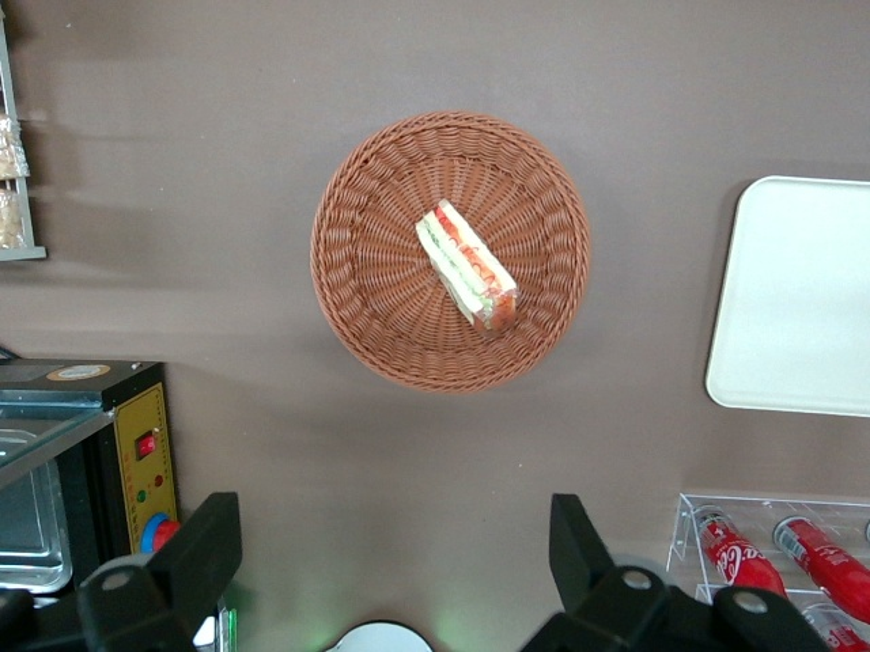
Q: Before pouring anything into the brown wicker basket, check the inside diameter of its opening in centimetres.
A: 27.5 cm
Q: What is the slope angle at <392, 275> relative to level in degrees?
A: 3°
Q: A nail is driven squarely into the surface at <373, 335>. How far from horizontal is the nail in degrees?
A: 38°
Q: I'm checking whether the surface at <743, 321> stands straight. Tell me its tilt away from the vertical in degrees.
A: 90°
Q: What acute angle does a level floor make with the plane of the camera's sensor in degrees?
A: 12°
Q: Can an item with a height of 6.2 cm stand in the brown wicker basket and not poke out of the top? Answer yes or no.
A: No
